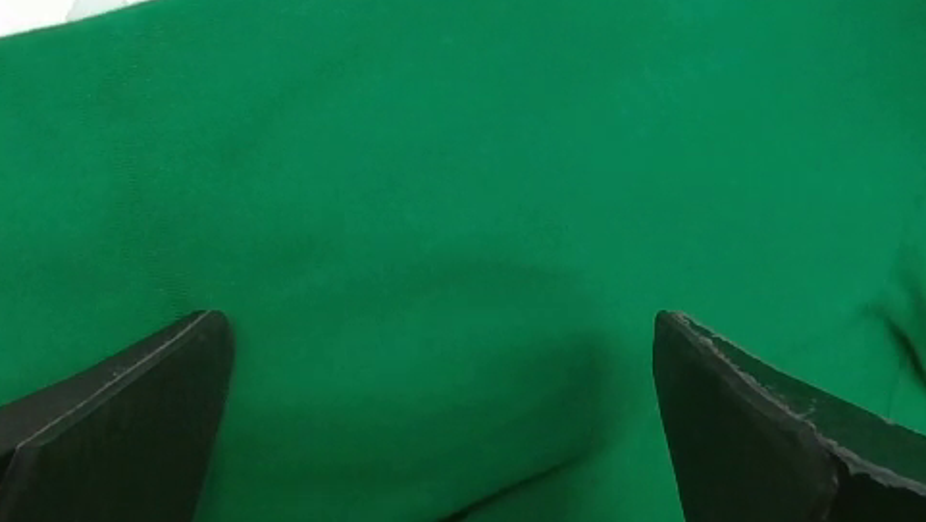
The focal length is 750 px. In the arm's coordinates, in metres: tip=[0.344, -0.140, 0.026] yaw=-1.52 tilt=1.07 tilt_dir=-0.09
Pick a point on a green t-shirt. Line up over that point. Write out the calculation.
Green t-shirt: at (705, 81)
Where the gripper would land: (422, 336)
Gap right in the picture ~ 0.069 m
Gap up in the picture ~ 0.063 m
Picture right, in the arm's axes = (cos(yaw), sin(yaw)) = (cos(-1.52), sin(-1.52)) = (0.051, -0.999)
Picture up, in the arm's axes = (-sin(yaw), cos(yaw)) = (0.999, 0.051)
Move = gap right * picture right + gap up * picture up = 0.069 * (0.051, -0.999) + 0.063 * (0.999, 0.051) = (0.066, -0.066) m
Goal = tip + move = (0.344, -0.140) + (0.066, -0.066) = (0.410, -0.206) m
Length of the move = sqrt(0.066**2 + (-0.066)**2) = 0.093 m
Lined up to begin with (within 0.02 m)? 0.093 >= 0.02, so no
